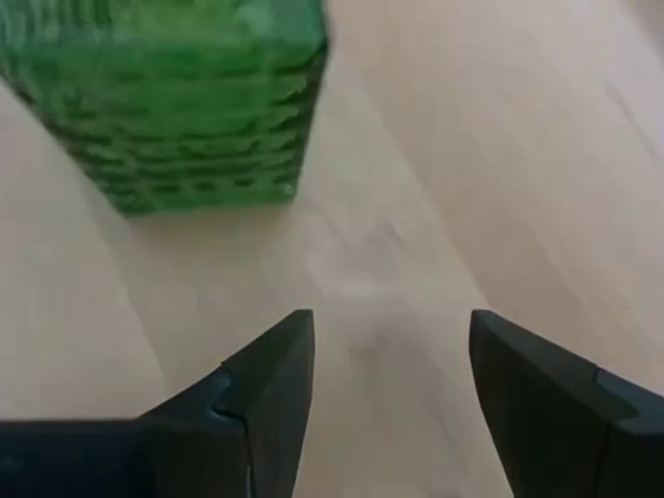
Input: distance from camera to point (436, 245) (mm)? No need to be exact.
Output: approximately 142 millimetres
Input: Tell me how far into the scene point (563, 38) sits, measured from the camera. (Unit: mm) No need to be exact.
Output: approximately 175 millimetres
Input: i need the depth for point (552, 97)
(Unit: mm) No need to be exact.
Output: approximately 166 millimetres
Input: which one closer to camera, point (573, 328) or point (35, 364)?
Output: point (35, 364)
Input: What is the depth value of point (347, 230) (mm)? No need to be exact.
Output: approximately 138 millimetres
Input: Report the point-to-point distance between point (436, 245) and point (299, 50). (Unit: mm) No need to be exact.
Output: approximately 85 millimetres
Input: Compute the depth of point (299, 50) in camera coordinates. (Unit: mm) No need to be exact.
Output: approximately 73 millimetres
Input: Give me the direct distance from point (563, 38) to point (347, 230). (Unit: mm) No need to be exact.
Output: approximately 124 millimetres
